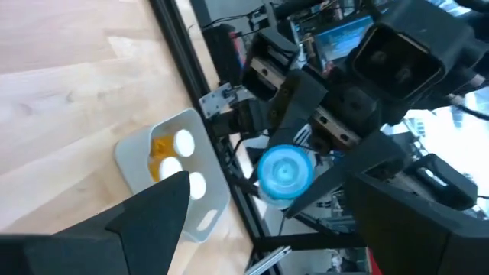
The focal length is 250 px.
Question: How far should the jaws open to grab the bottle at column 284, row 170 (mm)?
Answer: 36

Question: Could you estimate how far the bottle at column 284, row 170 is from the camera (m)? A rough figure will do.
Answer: 0.14

